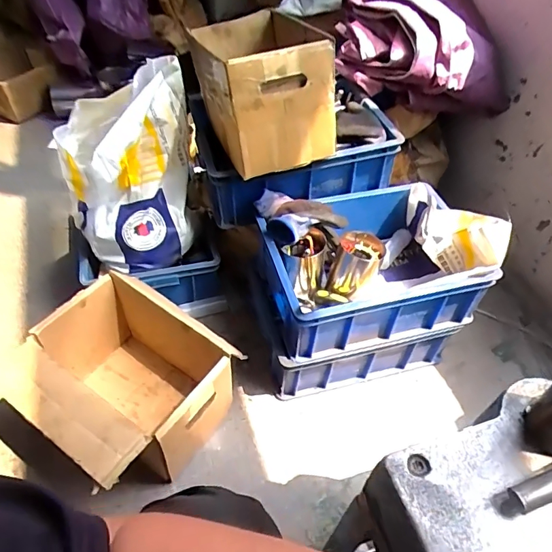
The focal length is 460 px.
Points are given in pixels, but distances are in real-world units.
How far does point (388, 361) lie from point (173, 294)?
0.50m

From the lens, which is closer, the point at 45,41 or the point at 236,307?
the point at 236,307

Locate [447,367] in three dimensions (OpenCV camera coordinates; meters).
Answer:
(0.389, 0.207, 1.050)

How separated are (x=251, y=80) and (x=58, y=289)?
0.77 metres

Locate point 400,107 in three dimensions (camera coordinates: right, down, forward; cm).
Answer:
(30.0, -40.7, 111.6)

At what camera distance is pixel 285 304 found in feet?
2.88

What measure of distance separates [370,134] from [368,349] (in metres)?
0.45

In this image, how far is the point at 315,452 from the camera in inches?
38.26

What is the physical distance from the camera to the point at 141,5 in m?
1.55

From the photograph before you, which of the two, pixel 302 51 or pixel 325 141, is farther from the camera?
pixel 325 141

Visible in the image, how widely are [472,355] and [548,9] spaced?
31.82 inches

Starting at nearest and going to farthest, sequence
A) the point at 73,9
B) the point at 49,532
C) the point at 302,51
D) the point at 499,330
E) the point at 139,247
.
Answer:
the point at 49,532 → the point at 302,51 → the point at 139,247 → the point at 499,330 → the point at 73,9

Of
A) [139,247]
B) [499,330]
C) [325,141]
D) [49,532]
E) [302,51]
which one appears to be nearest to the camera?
[49,532]

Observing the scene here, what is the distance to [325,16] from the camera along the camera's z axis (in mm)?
1251

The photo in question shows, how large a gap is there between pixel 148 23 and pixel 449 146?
113.0 cm

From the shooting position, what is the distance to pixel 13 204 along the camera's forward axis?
1.32 m

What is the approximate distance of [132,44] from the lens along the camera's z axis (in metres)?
1.53

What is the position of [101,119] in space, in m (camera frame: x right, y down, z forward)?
(-0.325, -0.291, 0.865)

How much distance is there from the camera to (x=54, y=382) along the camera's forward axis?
29.49 inches

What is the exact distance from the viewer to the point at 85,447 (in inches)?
27.51

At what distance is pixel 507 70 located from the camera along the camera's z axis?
1160 millimetres

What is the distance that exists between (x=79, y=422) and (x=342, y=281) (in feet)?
1.77

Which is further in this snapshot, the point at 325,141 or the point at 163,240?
the point at 163,240
